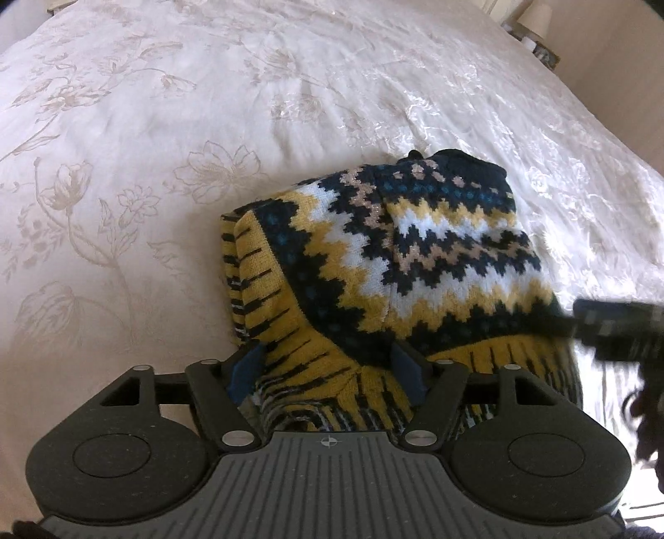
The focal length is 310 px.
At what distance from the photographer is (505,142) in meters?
0.336

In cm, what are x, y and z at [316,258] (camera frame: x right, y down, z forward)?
(-0.6, -1.1, 15.2)

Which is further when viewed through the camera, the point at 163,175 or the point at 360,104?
the point at 360,104

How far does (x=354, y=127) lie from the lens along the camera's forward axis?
0.256 metres

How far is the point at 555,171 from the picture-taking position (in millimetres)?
353

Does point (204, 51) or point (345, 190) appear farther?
point (204, 51)

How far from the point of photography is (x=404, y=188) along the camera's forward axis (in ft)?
0.591

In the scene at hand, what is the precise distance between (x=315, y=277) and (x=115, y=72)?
1.063 ft

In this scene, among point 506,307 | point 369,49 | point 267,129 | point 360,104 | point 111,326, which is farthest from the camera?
point 369,49

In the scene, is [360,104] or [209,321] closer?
[209,321]

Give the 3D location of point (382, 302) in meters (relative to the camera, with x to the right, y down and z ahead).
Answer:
(0.025, 0.011, 0.149)

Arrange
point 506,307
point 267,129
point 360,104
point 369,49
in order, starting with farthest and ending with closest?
point 369,49 > point 360,104 > point 267,129 > point 506,307

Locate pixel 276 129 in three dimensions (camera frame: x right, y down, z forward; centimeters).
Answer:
(-4.3, -12.3, 23.0)

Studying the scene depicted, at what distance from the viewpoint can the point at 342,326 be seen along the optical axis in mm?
143

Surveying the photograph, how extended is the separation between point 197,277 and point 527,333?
19.6 cm

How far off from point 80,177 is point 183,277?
0.406 feet

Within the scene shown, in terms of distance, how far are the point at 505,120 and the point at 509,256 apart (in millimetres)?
332

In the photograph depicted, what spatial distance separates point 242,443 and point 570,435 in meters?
0.077

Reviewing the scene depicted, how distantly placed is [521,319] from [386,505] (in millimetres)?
158

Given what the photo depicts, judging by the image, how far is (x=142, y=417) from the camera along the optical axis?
0.200 ft

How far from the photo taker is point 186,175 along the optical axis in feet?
0.619

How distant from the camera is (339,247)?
0.510 feet

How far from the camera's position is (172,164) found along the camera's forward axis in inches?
7.39
